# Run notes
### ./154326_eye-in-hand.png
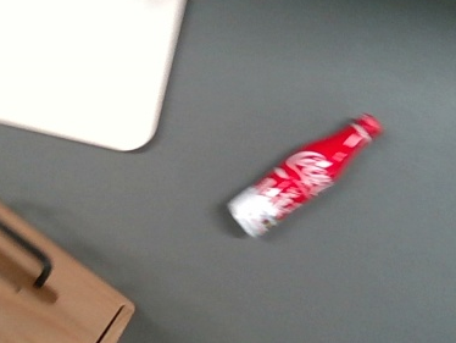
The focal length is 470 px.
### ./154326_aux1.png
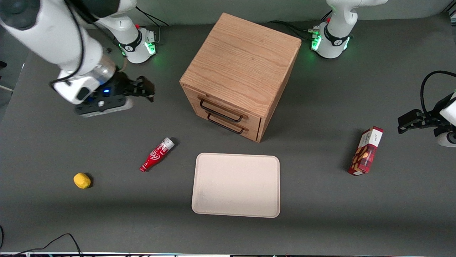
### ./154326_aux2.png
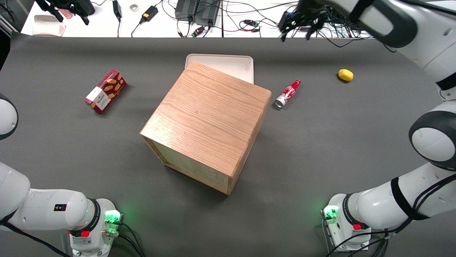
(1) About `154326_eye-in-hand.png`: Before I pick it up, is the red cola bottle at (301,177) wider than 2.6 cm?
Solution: yep
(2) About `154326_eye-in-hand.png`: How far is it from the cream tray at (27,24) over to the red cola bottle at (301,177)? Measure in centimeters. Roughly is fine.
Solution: 38 cm
